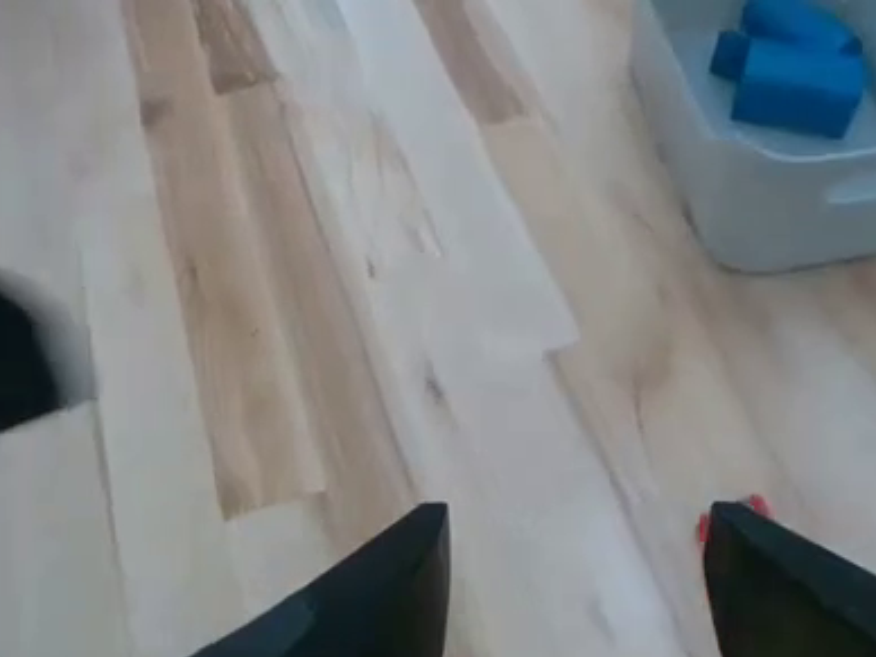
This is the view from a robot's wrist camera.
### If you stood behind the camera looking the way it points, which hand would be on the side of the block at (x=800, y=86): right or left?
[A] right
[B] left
A

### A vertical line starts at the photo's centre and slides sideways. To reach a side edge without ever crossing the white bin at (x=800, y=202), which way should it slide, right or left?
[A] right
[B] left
B

